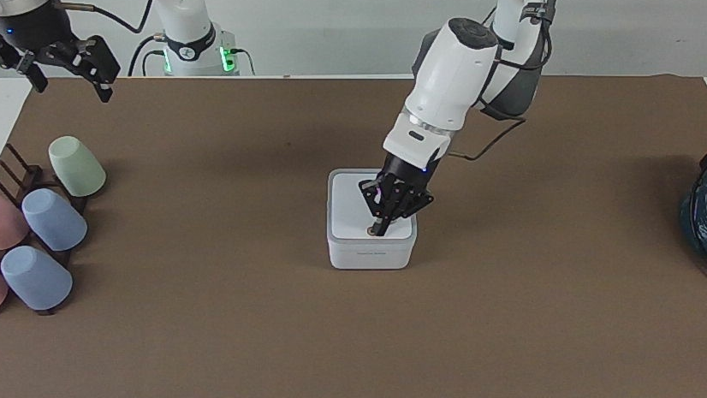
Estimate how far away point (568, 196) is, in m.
1.054
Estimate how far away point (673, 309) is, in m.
0.925
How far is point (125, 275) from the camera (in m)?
0.936
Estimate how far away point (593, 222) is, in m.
1.020
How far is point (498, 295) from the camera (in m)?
0.930
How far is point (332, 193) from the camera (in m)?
0.904
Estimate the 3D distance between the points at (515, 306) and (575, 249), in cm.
17.3
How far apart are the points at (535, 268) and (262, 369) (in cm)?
51.4
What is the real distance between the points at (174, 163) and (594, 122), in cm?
91.5
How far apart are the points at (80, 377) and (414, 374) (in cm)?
53.2
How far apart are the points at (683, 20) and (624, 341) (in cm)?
155.2
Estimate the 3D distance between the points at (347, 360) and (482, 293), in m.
0.267
